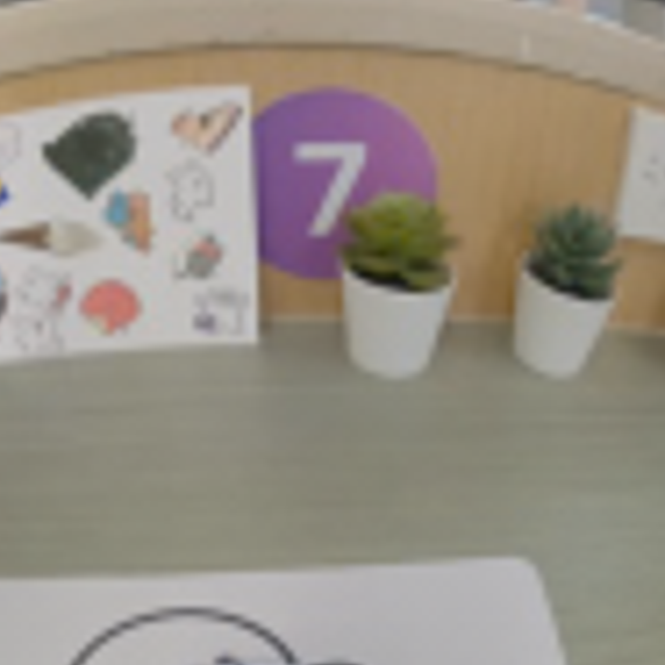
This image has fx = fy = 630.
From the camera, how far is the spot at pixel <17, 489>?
26.5 centimeters
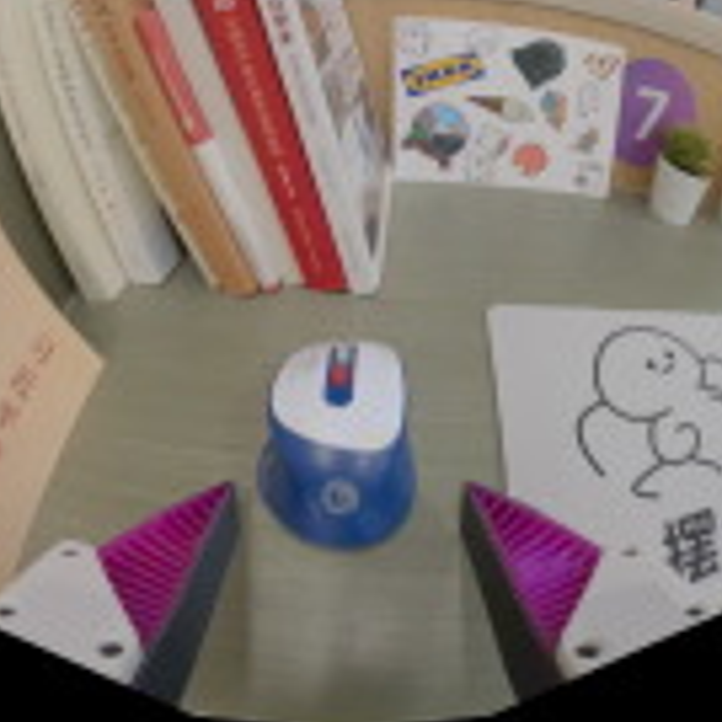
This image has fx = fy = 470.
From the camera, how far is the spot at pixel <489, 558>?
12.1 centimeters
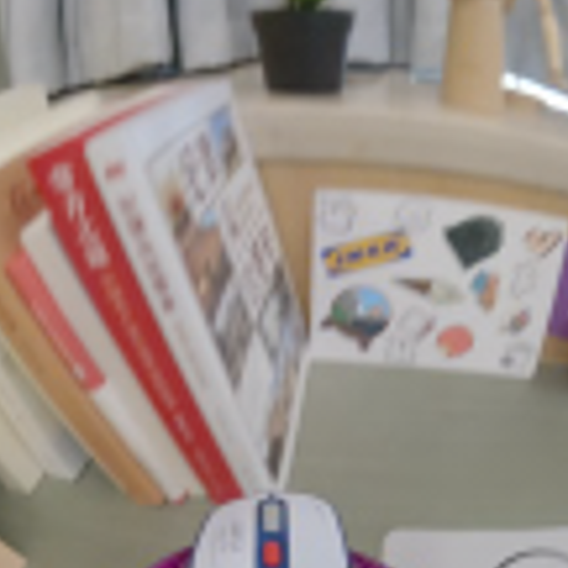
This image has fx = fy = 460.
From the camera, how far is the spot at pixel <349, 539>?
25.7 centimeters
